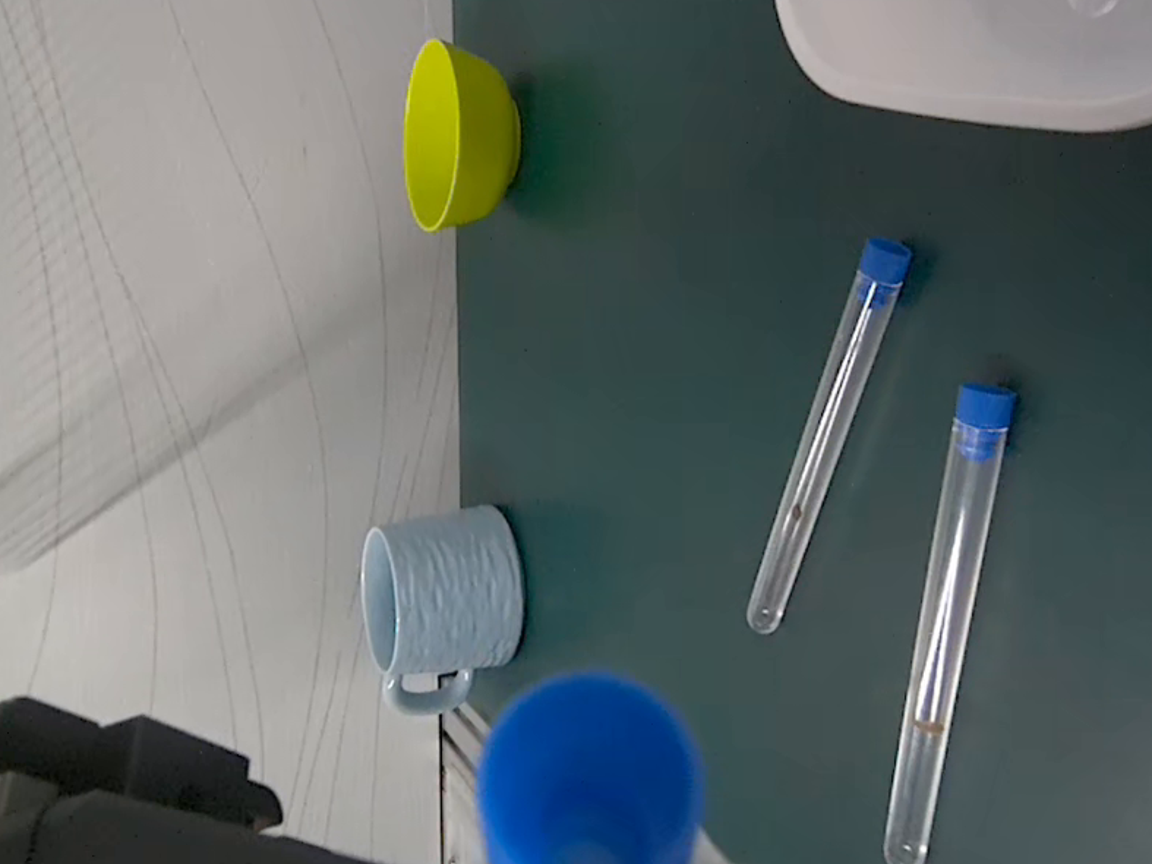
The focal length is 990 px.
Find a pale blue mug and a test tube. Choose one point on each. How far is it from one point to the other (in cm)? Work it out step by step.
Pale blue mug: at (444, 599), depth ≈ 61.8 cm
Test tube: at (826, 440), depth ≈ 37.0 cm
Difference across the image ≈ 20.3 cm
Depth difference = 61.8 - 37.0 = 24.8 cm
Total distance = √(difference across the image² + depth difference²) = √(20.3² + 24.8²) = 32.0 cm
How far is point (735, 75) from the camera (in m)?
0.419
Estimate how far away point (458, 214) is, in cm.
61.4
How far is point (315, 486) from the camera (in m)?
0.735
